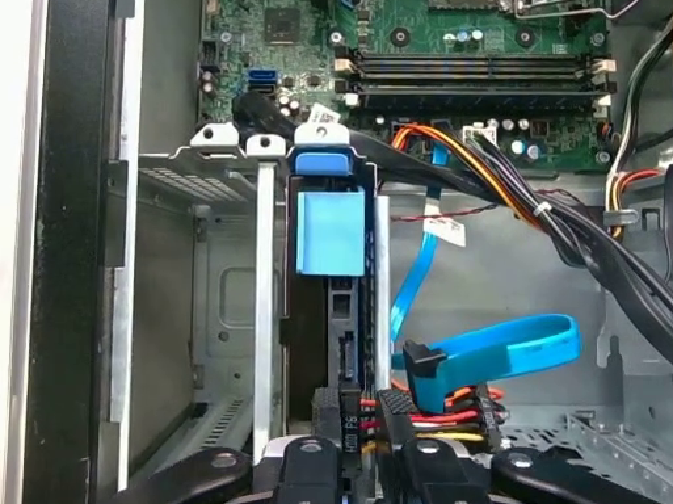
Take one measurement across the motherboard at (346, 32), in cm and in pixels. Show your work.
Real size ≈ 24.1 cm
Opposite edges: (203, 32), (606, 32)
Size in the image = 606 - 203 = 403 px
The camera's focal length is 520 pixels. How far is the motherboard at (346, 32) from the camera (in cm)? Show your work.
Distance = focal length × real size / size in the image = 520 × 24.1 / 403 = 31.1 cm
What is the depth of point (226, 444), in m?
0.22
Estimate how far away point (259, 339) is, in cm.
16.4
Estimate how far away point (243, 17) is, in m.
0.32
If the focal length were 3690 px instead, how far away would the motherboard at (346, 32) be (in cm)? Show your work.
Distance = focal length × real size / size in the image = 3690 × 24.1 / 403 = 220.7 cm
